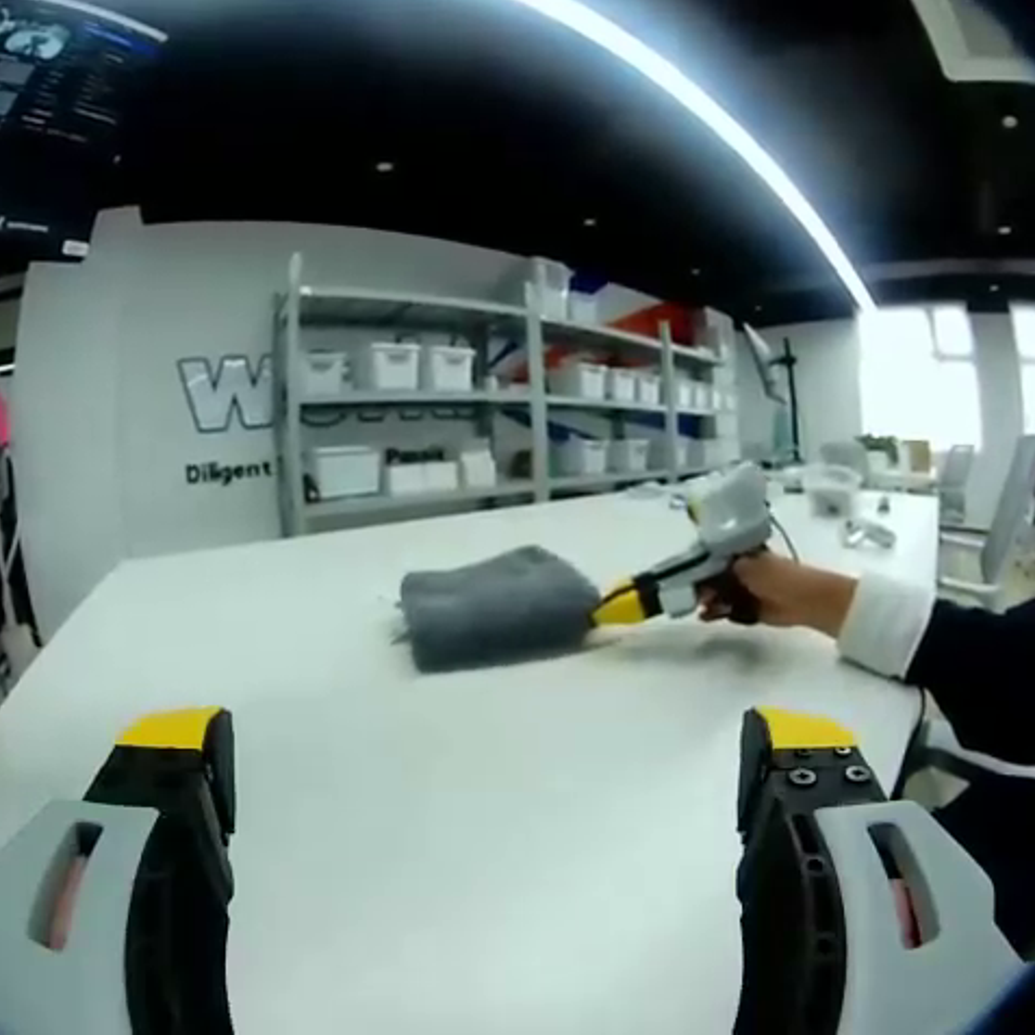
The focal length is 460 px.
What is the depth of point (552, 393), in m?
3.306
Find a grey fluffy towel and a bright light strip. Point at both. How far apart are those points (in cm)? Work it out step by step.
Grey fluffy towel: at (510, 606), depth ≈ 42.6 cm
Bright light strip: at (767, 168), depth ≈ 164.8 cm
Offset in the image plane ≈ 257.7 cm
Depth offset = 164.8 - 42.6 = 122.2 cm
Total distance = sqrt(offset in the image plane^2 + depth offset^2) = sqrt(257.7^2 + 122.2^2) = 285.2 cm
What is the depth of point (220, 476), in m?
2.402
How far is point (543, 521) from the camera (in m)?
1.154
